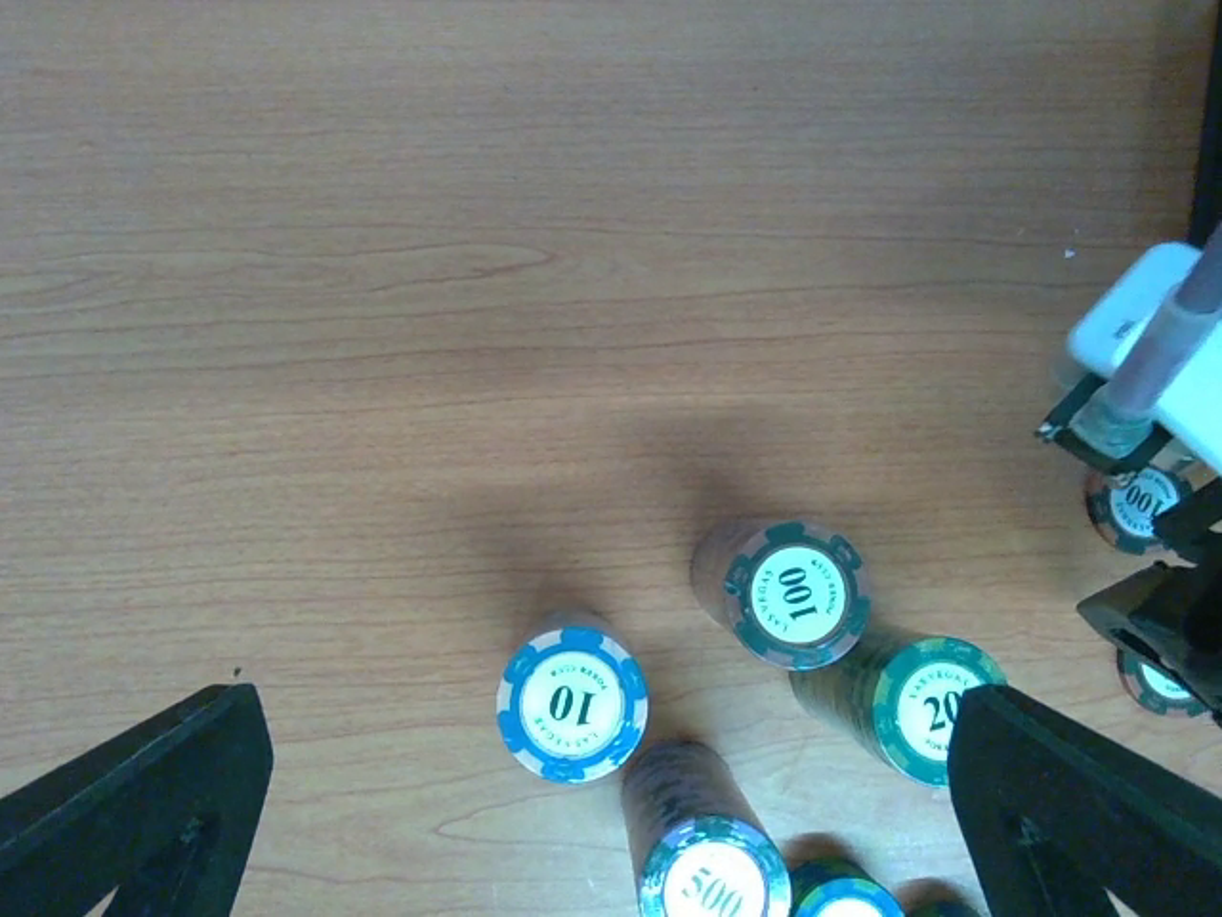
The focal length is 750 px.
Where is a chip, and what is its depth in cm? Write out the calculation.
Location: (569, 696)
Edge pixels: (520, 649), (628, 757)
Size in pixels = sqrt((628 - 520)^2 + (757 - 649)^2) = 153 px
Real size: about 4.0 cm
Distance = focal length * real size / size in pixels = 750 * 4.0 / 153 = 19.6 cm
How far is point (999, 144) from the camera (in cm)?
28.9
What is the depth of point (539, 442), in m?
0.271
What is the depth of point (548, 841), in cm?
25.6
